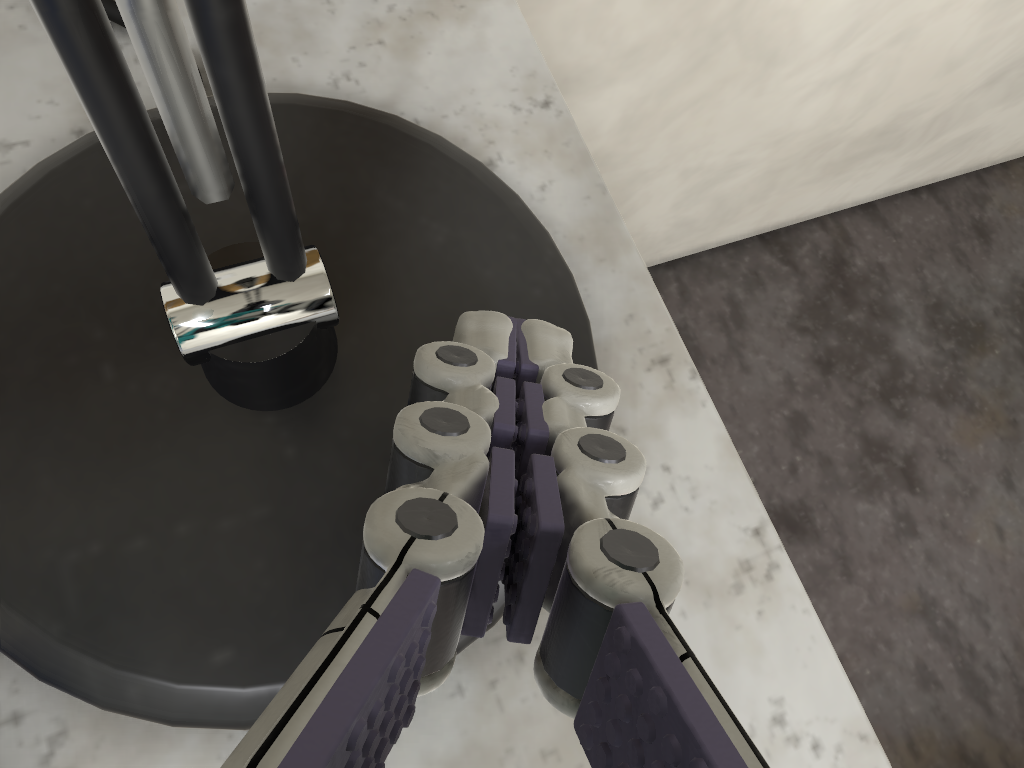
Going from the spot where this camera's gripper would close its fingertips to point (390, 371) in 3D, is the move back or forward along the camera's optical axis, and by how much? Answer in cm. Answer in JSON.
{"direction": "forward", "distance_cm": 3.2}

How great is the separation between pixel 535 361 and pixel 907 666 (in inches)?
44.66

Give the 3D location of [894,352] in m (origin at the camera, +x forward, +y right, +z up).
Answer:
(1.222, 0.637, 0.052)

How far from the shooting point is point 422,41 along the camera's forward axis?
0.245 meters

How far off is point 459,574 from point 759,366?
45.54 inches

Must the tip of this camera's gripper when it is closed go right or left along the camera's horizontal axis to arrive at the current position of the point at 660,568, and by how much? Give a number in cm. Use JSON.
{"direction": "right", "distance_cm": 2.0}

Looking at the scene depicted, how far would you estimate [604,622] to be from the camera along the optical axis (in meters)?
0.090

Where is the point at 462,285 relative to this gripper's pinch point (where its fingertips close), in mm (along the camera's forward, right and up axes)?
(45, -12, 29)

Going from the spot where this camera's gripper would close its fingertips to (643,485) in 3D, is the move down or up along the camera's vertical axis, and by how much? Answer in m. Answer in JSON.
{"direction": "down", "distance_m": 0.026}

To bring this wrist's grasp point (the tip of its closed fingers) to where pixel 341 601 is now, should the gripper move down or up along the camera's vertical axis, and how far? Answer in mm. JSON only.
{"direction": "down", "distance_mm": 46}

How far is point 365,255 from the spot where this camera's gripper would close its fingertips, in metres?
0.067

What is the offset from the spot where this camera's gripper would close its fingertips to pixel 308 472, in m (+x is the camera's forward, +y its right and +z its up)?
(0.020, -0.046, -0.018)

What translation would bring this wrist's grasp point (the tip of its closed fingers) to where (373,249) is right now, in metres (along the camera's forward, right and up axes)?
(0.043, -0.035, 0.038)

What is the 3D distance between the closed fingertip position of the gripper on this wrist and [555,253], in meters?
0.071

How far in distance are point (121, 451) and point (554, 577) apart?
11.1 cm

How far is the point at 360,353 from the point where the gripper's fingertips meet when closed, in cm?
4.9

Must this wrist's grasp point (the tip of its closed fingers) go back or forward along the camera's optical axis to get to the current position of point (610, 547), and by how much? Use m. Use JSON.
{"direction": "back", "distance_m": 0.057}

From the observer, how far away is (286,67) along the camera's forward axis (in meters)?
0.233

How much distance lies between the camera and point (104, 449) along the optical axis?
0.542 feet

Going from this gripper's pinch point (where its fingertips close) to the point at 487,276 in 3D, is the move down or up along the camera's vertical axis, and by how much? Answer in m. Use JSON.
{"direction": "up", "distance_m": 0.032}
